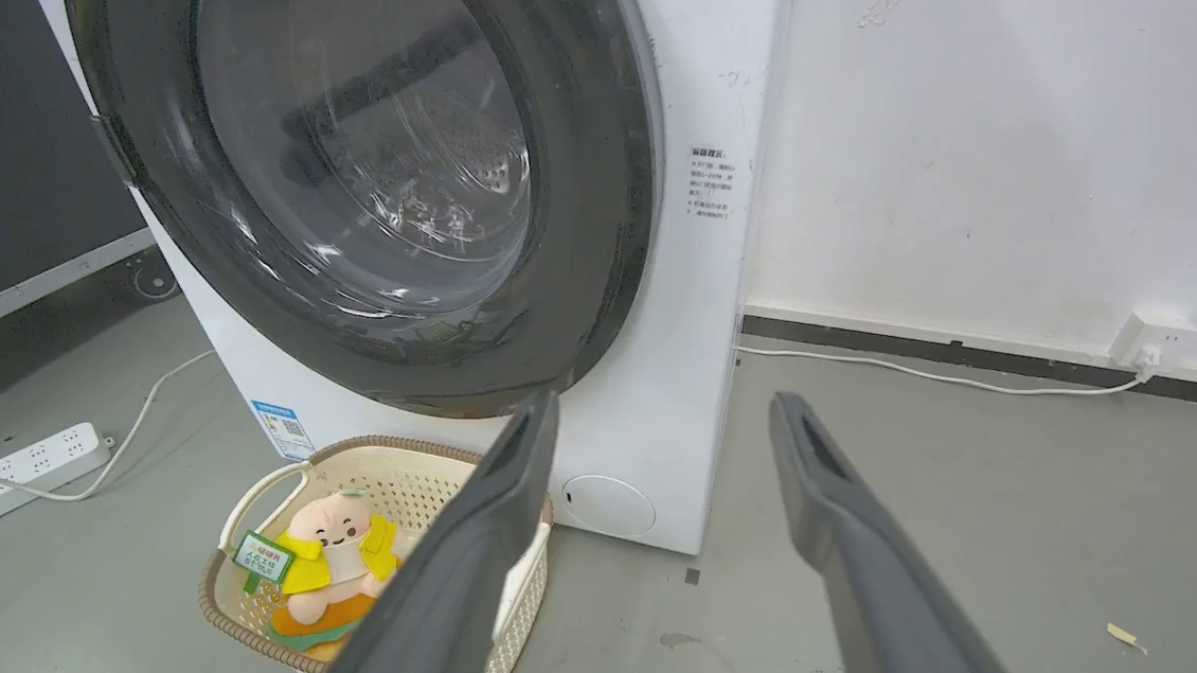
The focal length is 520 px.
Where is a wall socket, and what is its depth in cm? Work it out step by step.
Location: (1163, 332)
Edge pixels: (1124, 327), (1181, 358)
Size in the image = sqrt((1181 - 1124)**2 + (358 - 327)**2) = 65 px
Real size ~ 10.5 cm
Distance = focal length * real size / size in the image = 520 * 10.5 / 65 = 84.0 cm
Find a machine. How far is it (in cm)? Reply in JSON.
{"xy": [438, 176], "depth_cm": 45.0}
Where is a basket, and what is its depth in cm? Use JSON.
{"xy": [410, 473], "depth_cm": 61.0}
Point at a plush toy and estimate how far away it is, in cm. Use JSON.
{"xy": [339, 536], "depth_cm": 51.4}
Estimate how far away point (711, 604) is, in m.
0.606
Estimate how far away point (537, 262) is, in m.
0.381
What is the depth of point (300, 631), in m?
0.500
